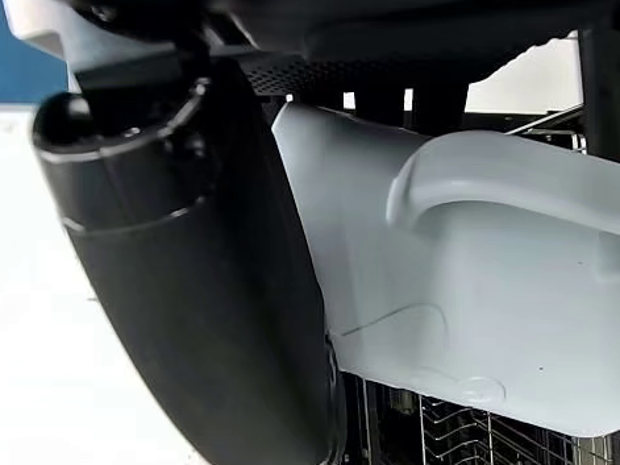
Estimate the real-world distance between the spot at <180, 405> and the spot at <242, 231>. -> 35 mm.
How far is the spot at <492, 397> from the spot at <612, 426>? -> 30 mm.
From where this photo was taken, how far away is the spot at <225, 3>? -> 49 mm.
